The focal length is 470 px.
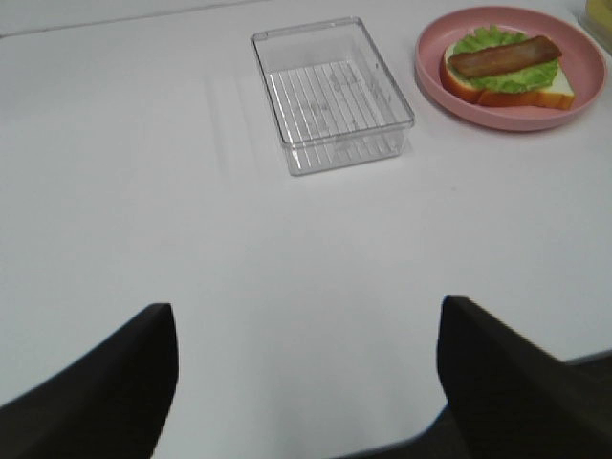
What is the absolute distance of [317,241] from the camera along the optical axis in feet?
1.418

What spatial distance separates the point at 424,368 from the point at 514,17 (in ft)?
1.544

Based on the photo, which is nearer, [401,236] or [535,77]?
[401,236]

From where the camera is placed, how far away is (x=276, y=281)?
407mm

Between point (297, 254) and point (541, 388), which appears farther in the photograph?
point (297, 254)

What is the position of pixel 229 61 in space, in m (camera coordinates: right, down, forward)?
(-0.095, -0.187, 0.602)

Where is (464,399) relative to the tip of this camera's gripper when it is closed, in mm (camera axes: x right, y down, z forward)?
(35, 10, -16)

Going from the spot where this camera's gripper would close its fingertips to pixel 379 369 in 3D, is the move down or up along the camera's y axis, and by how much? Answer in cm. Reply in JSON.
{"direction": "down", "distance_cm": 9.0}

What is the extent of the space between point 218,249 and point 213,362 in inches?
4.11

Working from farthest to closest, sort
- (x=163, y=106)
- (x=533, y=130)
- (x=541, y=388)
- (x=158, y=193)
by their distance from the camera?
1. (x=163, y=106)
2. (x=533, y=130)
3. (x=158, y=193)
4. (x=541, y=388)

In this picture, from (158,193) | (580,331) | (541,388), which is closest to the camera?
(541,388)

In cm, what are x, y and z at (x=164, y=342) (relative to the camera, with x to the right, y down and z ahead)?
(-3.2, 3.1, 11.0)

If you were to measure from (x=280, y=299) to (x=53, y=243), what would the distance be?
0.219 meters

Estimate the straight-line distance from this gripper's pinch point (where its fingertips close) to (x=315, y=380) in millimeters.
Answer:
253

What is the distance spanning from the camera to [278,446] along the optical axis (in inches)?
12.91

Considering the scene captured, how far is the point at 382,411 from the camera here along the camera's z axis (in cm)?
34.0

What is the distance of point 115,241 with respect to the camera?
436 mm

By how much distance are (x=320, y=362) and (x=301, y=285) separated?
0.225 feet

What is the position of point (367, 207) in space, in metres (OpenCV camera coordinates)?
(0.061, -0.001, 0.456)

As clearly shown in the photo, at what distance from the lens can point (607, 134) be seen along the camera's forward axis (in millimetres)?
509

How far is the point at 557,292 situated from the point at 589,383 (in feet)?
1.177

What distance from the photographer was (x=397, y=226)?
0.441 m

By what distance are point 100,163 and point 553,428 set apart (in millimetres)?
500

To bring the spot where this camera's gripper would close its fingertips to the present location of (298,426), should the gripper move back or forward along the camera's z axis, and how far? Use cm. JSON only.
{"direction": "forward", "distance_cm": 21.4}

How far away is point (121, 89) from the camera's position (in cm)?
57.1

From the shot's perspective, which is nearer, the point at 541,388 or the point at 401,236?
the point at 541,388

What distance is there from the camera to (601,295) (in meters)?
0.393
